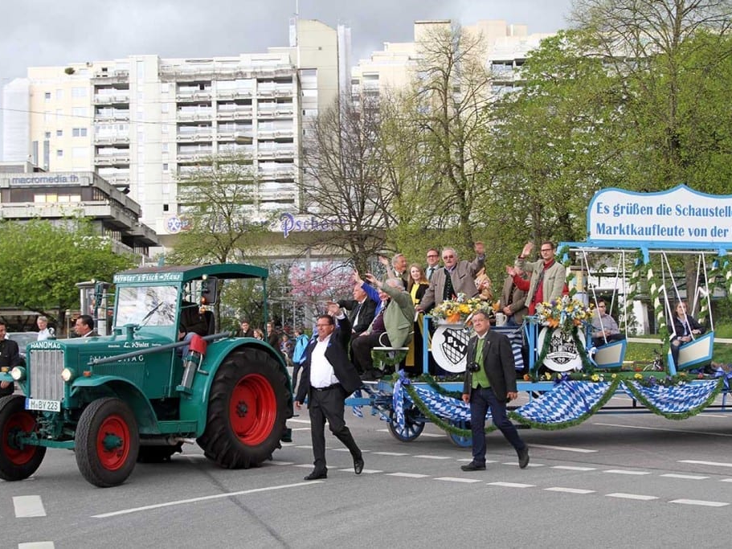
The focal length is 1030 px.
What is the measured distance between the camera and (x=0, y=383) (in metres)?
14.7

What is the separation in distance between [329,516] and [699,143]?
26.4m

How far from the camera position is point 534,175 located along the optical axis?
1408 inches

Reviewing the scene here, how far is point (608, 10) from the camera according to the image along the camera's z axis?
112ft

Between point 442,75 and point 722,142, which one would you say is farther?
point 442,75

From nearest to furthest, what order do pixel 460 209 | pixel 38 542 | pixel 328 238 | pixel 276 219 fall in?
pixel 38 542, pixel 460 209, pixel 328 238, pixel 276 219

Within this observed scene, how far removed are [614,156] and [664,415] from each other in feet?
64.2

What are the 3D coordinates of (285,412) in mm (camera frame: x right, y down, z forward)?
(-1030, 1772, 13266)

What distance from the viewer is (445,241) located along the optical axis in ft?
127

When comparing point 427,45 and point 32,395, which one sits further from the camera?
point 427,45

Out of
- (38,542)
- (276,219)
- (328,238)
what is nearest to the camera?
(38,542)

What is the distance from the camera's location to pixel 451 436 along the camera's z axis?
1416cm

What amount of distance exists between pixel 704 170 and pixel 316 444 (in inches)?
926

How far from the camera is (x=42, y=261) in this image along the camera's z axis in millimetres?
68911

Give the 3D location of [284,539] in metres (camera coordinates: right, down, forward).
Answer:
(-0.64, 2.08, 8.13)

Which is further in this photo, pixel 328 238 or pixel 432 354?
pixel 328 238

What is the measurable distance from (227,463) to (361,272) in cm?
3516

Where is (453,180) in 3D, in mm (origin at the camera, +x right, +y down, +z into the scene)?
(3328, -3572, 39258)

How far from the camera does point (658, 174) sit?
103ft

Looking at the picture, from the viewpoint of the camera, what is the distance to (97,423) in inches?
431

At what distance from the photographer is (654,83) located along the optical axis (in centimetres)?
3334

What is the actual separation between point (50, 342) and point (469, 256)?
27489 millimetres

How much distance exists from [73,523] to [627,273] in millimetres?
12488
